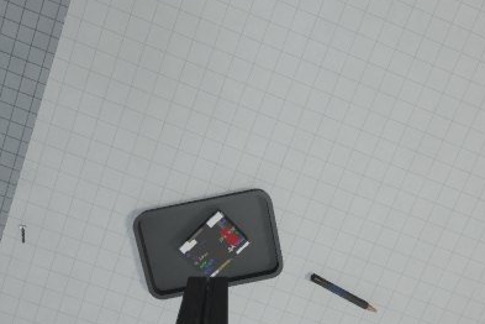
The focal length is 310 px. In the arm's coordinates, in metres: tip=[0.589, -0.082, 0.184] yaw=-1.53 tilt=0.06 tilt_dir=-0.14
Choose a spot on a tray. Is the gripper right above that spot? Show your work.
Tray: pixel (185, 219)
Where the gripper would land: (221, 191)
Error right in the image ≈ -0.044 m
Error up in the image ≈ -0.034 m
Image right, in the arm's axes = (cos(yaw), sin(yaw)) = (cos(-1.53), sin(-1.53)) = (0.041, -0.999)
Image up, in the arm's axes = (-sin(yaw), cos(yaw)) = (0.999, 0.041)
Move = error right × image right + error up × image up = -0.044 × (0.041, -0.999) + (-0.034) × (0.999, 0.041) = (-0.036, 0.043) m
Target = tip + move = (0.589, -0.082) + (-0.036, 0.043) = (0.553, -0.039) m
Length of the move = √((-0.036)² + 0.043²) = 0.056 m
Lined up (within 0.02 m)? 0.056 ≥ 0.02, so no
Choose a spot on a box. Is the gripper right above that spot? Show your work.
Box: pixel (214, 243)
Where the gripper would land: (221, 191)
Error right in the image ≈ -0.008 m
Error up in the image ≈ -0.057 m
Image right, in the arm's axes = (cos(yaw), sin(yaw)) = (cos(-1.53), sin(-1.53)) = (0.041, -0.999)
Image up, in the arm's axes = (-sin(yaw), cos(yaw)) = (0.999, 0.041)
Move = error right × image right + error up × image up = -0.008 × (0.041, -0.999) + (-0.057) × (0.999, 0.041) = (-0.057, 0.006) m
Target = tip + move = (0.589, -0.082) + (-0.057, 0.006) = (0.532, -0.076) m
Length of the move = √((-0.057)² + 0.006²) = 0.057 m
Lined up (within 0.02 m)? 0.057 ≥ 0.02, so no
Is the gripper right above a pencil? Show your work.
Pencil: pixel (342, 292)
Where the gripper would land: (221, 191)
Error right in the image ≈ 0.154 m
Error up in the image ≈ -0.128 m
Image right, in the arm's axes = (cos(yaw), sin(yaw)) = (cos(-1.53), sin(-1.53)) = (0.041, -0.999)
Image up, in the arm's axes = (-sin(yaw), cos(yaw)) = (0.999, 0.041)
Move = error right × image right + error up × image up = 0.154 × (0.041, -0.999) + (-0.128) × (0.999, 0.041) = (-0.122, -0.159) m
Target = tip + move = (0.589, -0.082) + (-0.122, -0.159) = (0.467, -0.241) m
Length of the move = √((-0.122)² + (-0.159)²) = 0.200 m
Lined up (within 0.02 m)? 0.200 ≥ 0.02, so no
